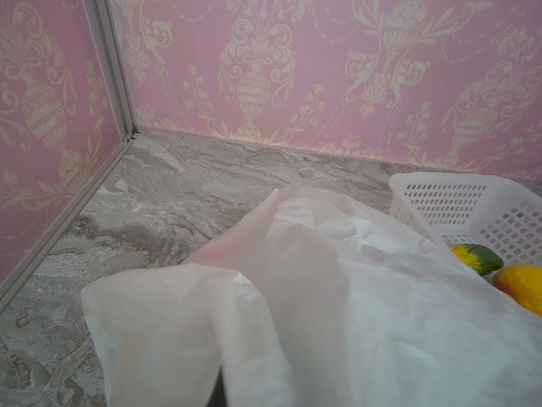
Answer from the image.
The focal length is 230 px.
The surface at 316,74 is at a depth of 53.1 cm.
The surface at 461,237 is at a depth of 49.3 cm.
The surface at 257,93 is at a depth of 55.2 cm.
